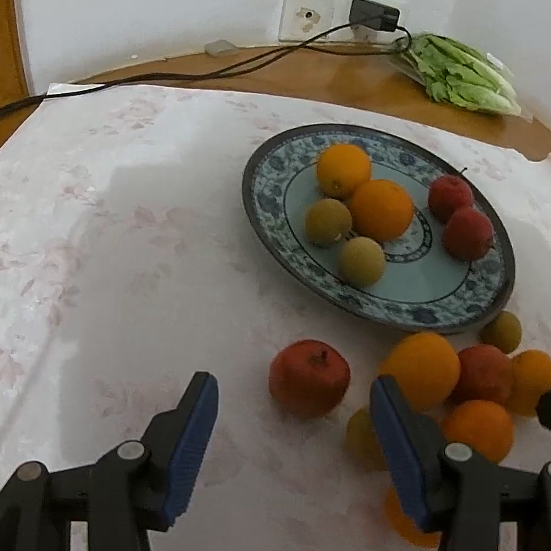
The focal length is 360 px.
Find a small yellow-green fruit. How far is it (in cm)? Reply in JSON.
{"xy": [503, 334], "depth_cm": 16.6}
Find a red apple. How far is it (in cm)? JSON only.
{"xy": [311, 376], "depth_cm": 12.4}
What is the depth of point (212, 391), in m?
0.110
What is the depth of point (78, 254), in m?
0.165
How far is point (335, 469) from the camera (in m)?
0.130
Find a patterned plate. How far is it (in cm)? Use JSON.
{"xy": [425, 291], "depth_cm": 18.6}
